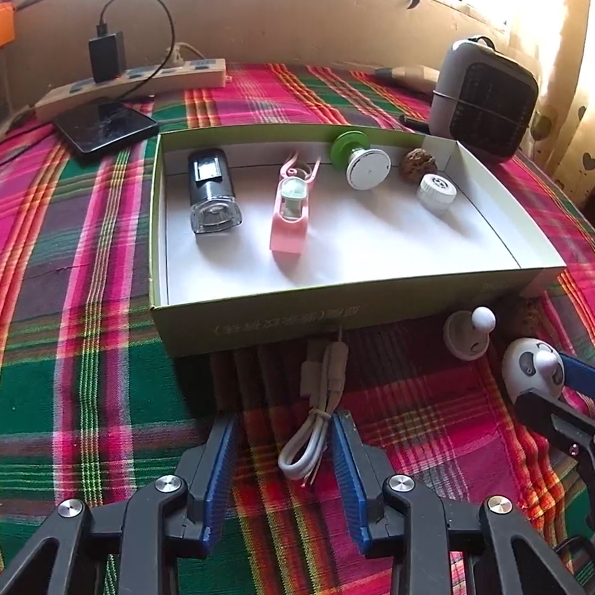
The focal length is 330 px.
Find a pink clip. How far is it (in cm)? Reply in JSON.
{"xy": [289, 218], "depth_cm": 16.3}
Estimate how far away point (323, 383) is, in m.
0.129
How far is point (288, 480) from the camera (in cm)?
11.7
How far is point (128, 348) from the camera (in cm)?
13.7
